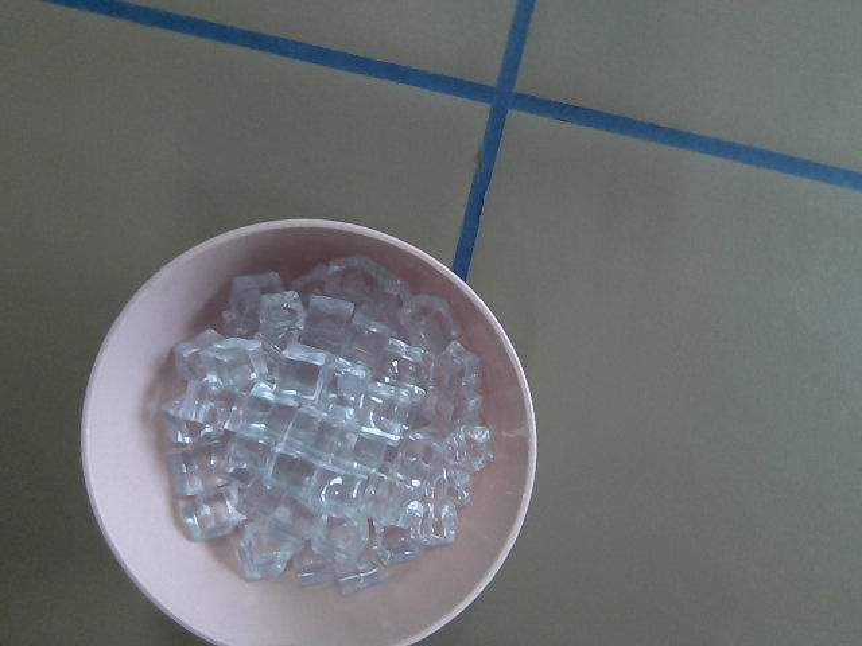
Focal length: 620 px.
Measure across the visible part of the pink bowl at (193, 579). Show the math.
Physical span ≈ 20.1 cm
Edges: (82, 432), (535, 432)
Span in the image = 535 - 82 = 453 px
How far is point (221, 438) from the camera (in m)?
0.32
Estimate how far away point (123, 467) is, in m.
0.30
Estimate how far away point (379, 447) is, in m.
0.31
